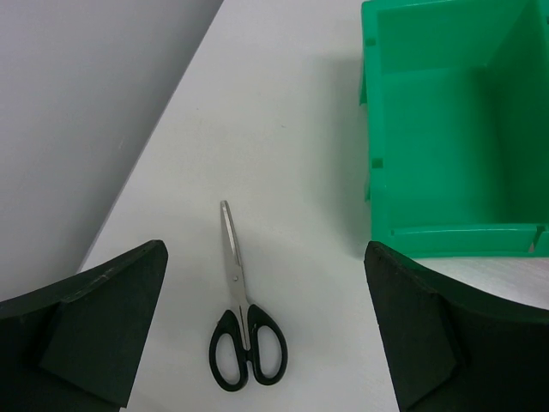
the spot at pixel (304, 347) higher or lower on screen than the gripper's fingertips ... Lower
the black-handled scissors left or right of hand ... Left
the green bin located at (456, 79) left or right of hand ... Right
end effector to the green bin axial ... 18 cm
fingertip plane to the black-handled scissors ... 2 cm
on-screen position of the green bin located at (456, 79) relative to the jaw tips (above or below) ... Above
